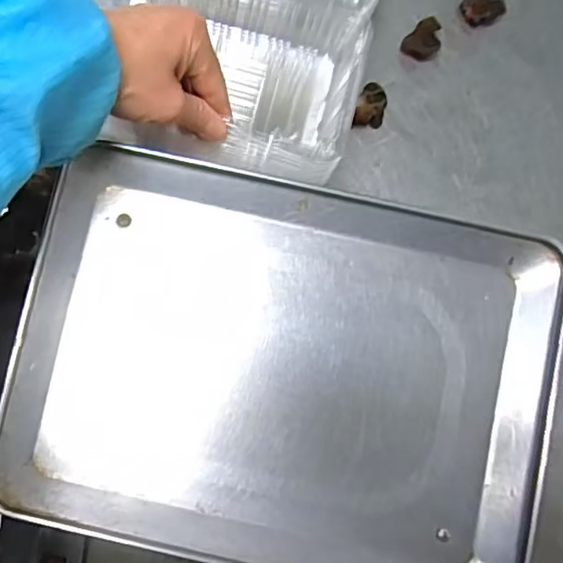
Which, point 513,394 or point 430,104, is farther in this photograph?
point 430,104

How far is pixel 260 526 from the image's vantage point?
354mm

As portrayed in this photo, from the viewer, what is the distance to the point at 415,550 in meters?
0.366

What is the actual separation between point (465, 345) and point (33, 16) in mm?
315

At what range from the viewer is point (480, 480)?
382 mm

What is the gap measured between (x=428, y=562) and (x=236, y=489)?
12.3 centimetres

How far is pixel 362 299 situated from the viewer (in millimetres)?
386

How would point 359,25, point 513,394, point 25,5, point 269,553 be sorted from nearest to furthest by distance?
point 25,5, point 269,553, point 513,394, point 359,25

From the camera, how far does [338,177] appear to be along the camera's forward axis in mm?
500

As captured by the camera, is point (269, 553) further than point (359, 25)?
No

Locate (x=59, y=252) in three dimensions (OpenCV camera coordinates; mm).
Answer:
(-141, -18, 350)

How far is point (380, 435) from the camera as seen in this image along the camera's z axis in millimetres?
378

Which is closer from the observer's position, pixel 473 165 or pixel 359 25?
pixel 359 25

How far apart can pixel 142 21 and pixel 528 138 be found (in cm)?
34.9

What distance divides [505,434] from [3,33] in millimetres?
365

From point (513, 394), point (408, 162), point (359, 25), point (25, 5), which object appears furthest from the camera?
point (408, 162)

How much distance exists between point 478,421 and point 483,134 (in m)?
0.254

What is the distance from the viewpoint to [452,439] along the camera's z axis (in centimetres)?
38.3

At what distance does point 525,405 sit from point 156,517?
0.781 ft

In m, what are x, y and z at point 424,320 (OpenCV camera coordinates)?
(0.089, 0.026, 0.390)

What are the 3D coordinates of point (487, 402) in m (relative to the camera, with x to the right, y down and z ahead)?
(0.127, 0.078, 0.390)

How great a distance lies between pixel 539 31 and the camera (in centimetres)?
53.2

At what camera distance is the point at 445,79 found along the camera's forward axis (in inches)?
20.41
